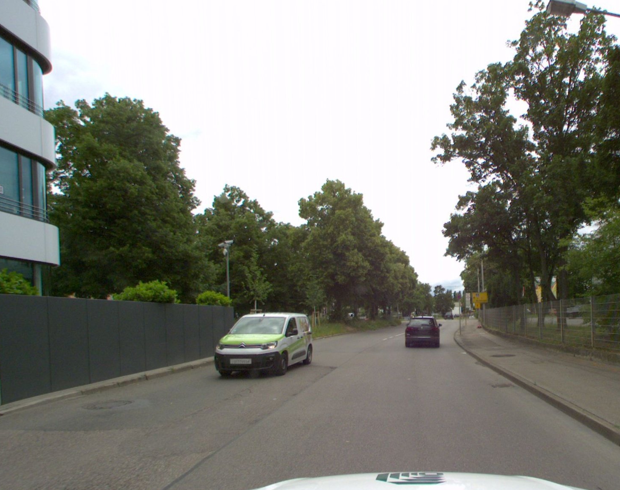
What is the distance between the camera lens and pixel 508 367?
9.89m

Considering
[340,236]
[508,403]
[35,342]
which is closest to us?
[508,403]

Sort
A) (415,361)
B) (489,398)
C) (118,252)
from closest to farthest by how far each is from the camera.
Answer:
(489,398), (415,361), (118,252)

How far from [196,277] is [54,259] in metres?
13.9

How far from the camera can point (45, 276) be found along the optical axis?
48971 millimetres

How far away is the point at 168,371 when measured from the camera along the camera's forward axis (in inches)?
479

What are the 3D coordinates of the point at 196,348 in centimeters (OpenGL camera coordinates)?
(-370, -353, -1489)

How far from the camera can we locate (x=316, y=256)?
40.6m

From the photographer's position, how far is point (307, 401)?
753 cm

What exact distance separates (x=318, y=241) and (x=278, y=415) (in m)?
34.1

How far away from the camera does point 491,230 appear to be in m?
19.7

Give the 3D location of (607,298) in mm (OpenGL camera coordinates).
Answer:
(7822, -1269, -9418)

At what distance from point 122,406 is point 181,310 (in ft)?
21.3

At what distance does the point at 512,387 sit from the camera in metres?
7.67

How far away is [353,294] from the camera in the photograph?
164ft

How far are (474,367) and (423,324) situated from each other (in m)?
8.29

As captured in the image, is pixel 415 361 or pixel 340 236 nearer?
pixel 415 361

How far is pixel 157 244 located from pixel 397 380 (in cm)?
2245

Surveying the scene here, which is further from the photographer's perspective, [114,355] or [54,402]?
[114,355]

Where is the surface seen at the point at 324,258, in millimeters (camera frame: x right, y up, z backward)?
(1679, -1318, -39931)

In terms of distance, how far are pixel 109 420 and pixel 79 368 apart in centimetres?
346

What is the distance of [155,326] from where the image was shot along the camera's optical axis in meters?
12.9
